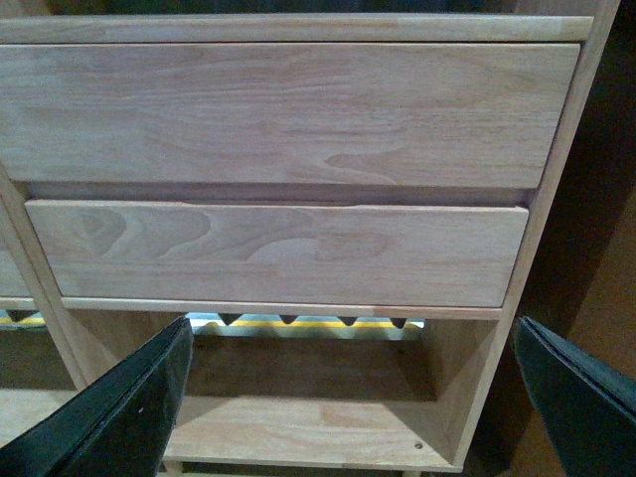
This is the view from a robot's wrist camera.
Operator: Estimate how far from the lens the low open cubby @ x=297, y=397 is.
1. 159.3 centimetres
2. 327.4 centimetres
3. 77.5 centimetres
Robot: 3.
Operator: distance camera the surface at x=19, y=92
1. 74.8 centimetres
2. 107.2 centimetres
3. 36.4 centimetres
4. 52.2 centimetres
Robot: 3.
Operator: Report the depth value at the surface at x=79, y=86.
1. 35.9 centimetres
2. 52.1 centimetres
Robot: 1.
